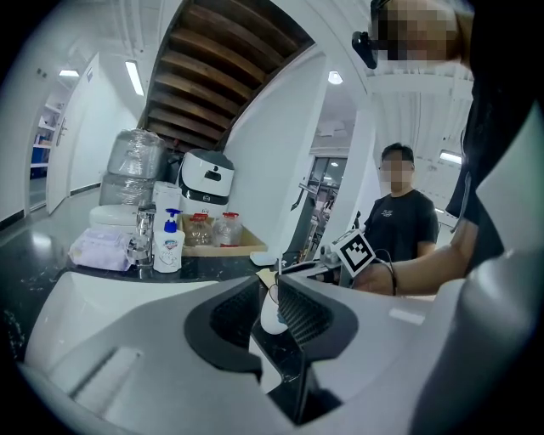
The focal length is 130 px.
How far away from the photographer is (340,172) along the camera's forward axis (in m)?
4.303

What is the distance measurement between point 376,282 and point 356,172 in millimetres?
1490

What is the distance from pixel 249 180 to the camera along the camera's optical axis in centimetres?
127.8

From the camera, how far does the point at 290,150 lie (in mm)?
916

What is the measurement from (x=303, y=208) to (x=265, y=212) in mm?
595

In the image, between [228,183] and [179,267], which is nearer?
[179,267]

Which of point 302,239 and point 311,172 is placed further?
point 311,172

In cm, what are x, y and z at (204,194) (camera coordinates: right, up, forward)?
(-65.0, 21.2, 115.4)

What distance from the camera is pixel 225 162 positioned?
124.1 cm

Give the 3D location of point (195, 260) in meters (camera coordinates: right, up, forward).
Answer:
(-0.251, -0.148, 0.378)

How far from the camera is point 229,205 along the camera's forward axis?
1.540 m

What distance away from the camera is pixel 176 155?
153.9 cm

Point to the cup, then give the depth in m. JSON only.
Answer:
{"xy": [272, 319], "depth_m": 0.206}

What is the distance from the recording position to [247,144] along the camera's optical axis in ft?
4.817

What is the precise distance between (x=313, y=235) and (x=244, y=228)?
109.9 centimetres

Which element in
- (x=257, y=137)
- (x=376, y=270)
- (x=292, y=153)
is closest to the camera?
(x=376, y=270)

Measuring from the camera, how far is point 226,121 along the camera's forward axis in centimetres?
160.7

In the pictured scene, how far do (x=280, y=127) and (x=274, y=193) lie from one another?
65.1cm
